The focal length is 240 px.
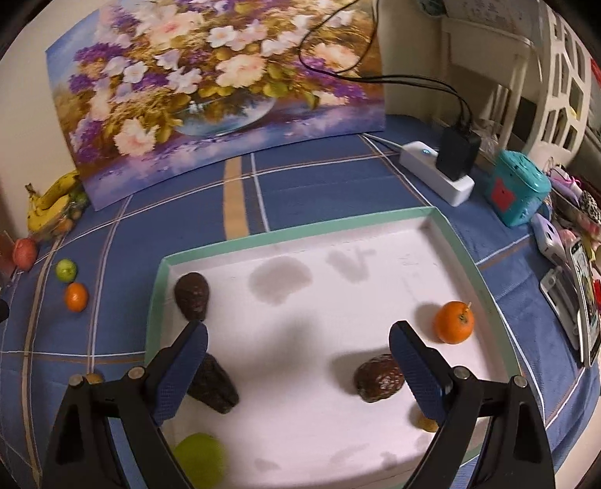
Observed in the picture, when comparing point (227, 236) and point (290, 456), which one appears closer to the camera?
point (290, 456)

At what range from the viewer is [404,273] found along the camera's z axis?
21.0cm

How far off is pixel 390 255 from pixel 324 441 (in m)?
0.176

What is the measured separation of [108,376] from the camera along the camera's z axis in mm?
158

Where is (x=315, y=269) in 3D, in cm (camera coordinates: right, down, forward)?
(1.4, 2.3, 22.1)

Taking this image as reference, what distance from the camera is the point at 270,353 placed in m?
0.174

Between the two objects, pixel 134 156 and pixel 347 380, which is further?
pixel 134 156

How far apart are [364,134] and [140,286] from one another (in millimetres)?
417

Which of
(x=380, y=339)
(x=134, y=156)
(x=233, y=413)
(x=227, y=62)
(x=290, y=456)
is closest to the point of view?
(x=290, y=456)

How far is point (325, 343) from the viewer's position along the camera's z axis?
0.580 ft

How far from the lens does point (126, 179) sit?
0.331m

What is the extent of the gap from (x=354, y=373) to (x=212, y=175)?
1.065 ft

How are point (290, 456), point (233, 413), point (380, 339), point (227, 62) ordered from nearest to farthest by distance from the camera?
point (290, 456)
point (233, 413)
point (380, 339)
point (227, 62)

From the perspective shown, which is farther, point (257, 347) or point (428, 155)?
point (428, 155)

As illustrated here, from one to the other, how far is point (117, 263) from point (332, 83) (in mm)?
419

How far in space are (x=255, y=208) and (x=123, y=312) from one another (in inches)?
7.81

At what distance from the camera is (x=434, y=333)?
0.169m

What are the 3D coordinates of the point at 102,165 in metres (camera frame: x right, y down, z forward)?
(-0.352, -0.149, 0.299)

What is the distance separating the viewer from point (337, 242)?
0.236 metres

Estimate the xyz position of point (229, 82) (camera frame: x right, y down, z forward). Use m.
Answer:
(-0.106, -0.249, 0.292)

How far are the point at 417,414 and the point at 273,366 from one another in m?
0.122

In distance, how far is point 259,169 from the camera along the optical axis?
0.333 m

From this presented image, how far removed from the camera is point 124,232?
0.283 metres
